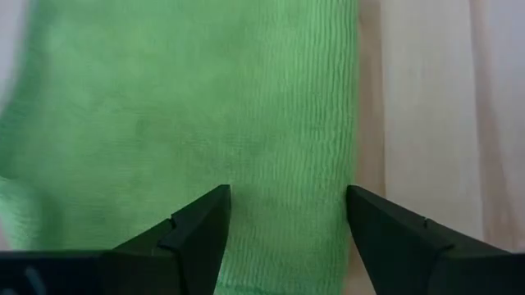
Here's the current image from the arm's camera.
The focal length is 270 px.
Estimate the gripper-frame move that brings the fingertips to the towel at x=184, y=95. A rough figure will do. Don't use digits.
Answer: left: forty-seven millimetres, up: thirty-seven millimetres, forward: twenty-six millimetres
